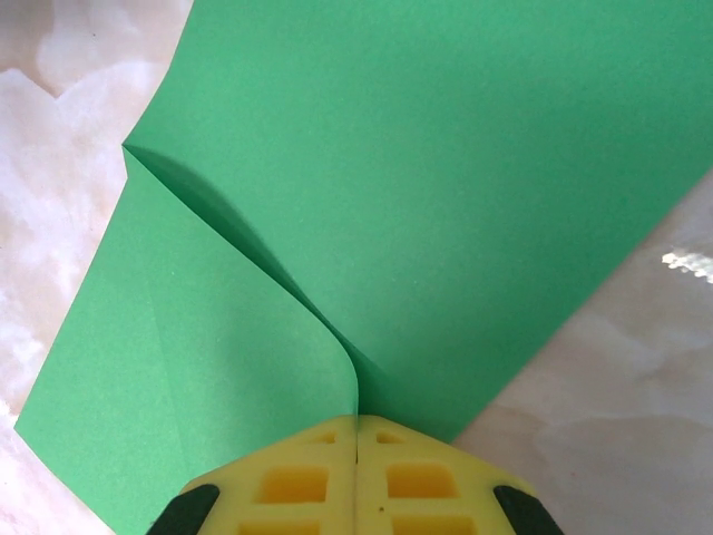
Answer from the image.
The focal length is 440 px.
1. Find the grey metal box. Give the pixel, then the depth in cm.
Not found
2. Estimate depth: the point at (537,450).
Approximately 8.0 centimeters
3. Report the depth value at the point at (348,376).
Approximately 9.0 centimeters
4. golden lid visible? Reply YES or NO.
NO
